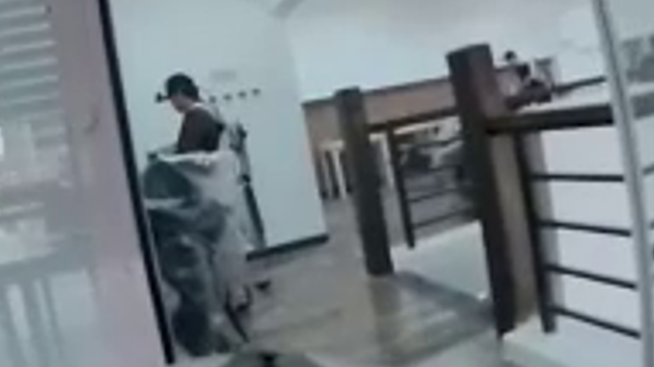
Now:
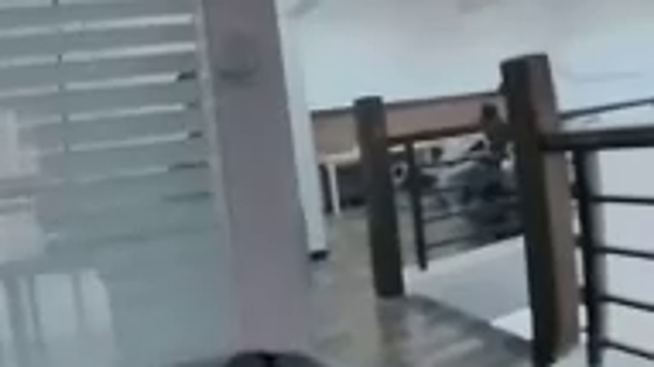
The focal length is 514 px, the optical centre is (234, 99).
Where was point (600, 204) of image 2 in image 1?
[546, 181]
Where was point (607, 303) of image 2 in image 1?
[557, 273]
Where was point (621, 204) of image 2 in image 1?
[564, 181]
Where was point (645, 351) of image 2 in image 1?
[592, 318]
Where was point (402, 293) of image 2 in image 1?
[391, 271]
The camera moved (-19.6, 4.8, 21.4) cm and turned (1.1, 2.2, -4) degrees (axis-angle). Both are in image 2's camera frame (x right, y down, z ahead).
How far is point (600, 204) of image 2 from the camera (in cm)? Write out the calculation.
Same point in image 1: (546, 181)
Lens distortion: too large to triangulate
Depth by eye: about 148.1 cm
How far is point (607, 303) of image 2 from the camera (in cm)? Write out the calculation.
Same point in image 1: (557, 273)
Lens distortion: too large to triangulate
Depth by eye: about 143.9 cm
